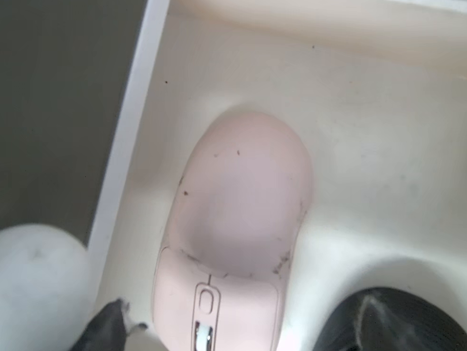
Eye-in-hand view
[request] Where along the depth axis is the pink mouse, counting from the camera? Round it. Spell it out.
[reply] fourteen centimetres
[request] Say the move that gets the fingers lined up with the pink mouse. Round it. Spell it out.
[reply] two centimetres left and four centimetres down
